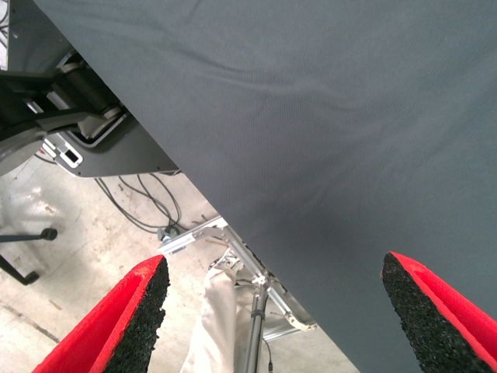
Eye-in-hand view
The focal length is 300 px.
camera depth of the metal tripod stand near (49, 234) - 1527 millimetres
